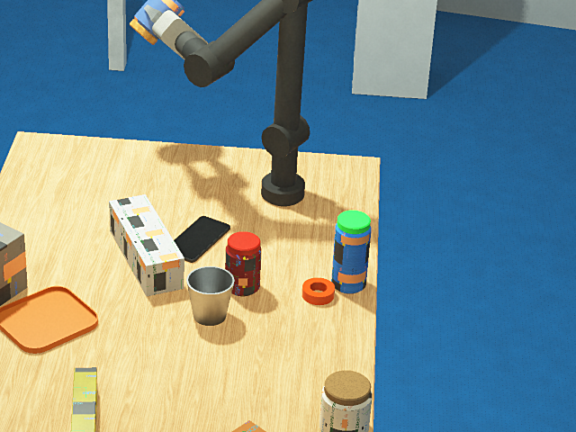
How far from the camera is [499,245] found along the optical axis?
4.498 meters

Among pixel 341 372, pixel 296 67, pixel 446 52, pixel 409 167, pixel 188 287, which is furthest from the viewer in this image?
pixel 446 52

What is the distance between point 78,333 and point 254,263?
1.108 feet

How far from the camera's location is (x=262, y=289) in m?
2.797

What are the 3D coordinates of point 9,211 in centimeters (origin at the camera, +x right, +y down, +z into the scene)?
(-54.5, -1.0, 297.3)

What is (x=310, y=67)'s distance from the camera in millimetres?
5366

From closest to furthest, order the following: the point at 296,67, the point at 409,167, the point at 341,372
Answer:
the point at 341,372 → the point at 296,67 → the point at 409,167

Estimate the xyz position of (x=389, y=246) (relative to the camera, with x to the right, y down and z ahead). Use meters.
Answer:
(0.298, 0.089, 4.468)

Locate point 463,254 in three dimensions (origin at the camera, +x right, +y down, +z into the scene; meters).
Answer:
(0.513, 0.112, 4.451)

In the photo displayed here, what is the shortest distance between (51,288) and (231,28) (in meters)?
0.584

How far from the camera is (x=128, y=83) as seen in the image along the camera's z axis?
5.214 meters

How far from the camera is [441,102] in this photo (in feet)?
17.073

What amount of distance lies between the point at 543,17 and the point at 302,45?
3.036m

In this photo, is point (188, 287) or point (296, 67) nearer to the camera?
point (188, 287)

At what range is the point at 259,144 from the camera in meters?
4.916

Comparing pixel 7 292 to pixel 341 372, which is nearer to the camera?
pixel 341 372

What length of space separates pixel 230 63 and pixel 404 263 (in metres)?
1.659

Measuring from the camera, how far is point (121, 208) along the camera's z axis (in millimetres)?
2873

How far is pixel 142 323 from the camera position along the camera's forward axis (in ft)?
8.846

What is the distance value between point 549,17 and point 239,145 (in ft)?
4.878

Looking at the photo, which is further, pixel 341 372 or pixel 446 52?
pixel 446 52

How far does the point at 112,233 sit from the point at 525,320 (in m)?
1.644

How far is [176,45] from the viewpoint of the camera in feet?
9.586
